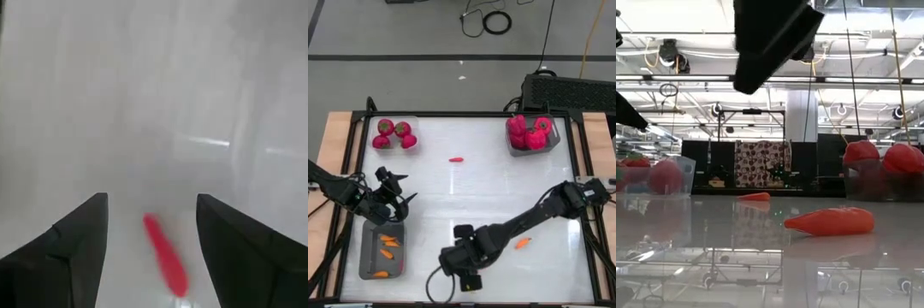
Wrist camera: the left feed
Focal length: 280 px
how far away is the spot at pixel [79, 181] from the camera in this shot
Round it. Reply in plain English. Close to 18 centimetres.
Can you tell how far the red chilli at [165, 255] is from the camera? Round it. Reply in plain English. 18 centimetres.
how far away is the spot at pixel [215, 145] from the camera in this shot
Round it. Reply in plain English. About 18 centimetres.
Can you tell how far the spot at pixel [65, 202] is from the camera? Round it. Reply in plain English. It's about 18 centimetres away.
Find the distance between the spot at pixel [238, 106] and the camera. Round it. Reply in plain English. Maybe 18 centimetres.
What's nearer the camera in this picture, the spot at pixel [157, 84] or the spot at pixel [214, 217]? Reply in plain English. the spot at pixel [214, 217]
